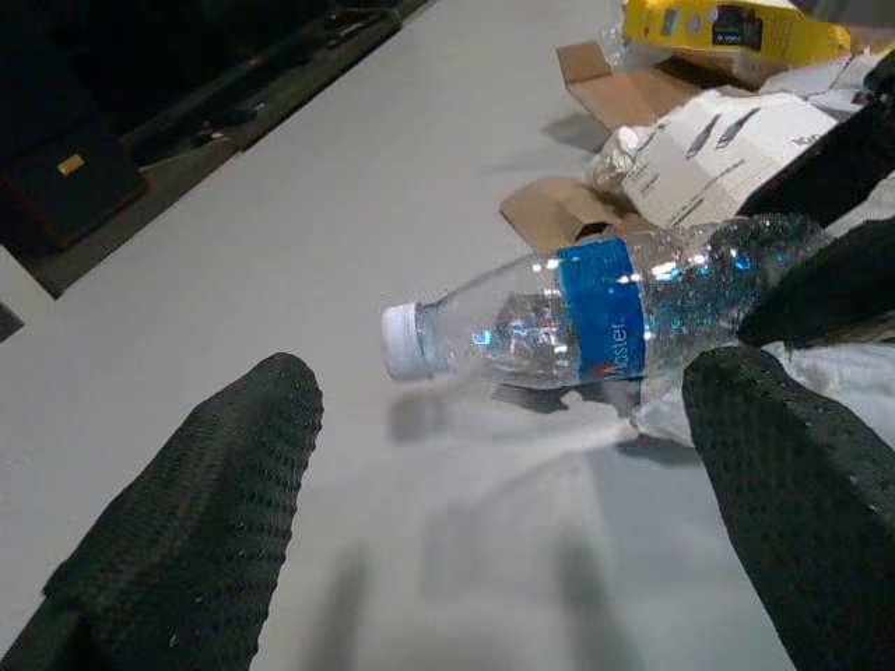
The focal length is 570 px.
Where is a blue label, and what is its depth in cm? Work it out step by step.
Position in the image: (602, 290)
Endpoints: (594, 242), (613, 378)
Size in pixels = sqrt((613 - 594)^2 + (378 - 242)^2) = 137 px
Physical size: about 4.8 cm
Distance from the camera = focal length * physical size / size in pixels = 570 * 4.8 / 137 = 20.0 cm
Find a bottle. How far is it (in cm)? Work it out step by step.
Position in the image: (629, 308)
Endpoints: (385, 354), (779, 278)
Size in pixels = sqrt((779 - 385)^2 + (354 - 278)^2) = 401 px
Physical size: about 13.7 cm
Distance from the camera = focal length * physical size / size in pixels = 570 * 13.7 / 401 = 19.5 cm
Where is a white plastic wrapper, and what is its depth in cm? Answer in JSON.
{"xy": [853, 373], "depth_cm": 20.0}
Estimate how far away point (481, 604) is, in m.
0.195
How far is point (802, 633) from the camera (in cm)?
6.9
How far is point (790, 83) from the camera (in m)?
0.337
